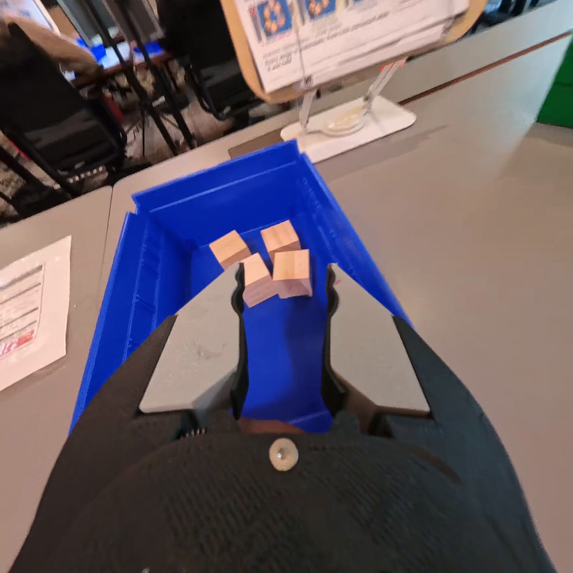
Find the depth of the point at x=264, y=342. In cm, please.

approx. 26.1 centimeters

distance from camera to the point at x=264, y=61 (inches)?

approx. 11.7 inches

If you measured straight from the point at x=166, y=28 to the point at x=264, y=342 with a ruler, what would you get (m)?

approx. 1.969 meters

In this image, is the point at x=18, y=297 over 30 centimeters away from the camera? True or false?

true

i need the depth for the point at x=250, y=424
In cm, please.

approx. 21.3 centimeters

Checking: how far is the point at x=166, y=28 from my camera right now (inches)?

approx. 53.1 inches

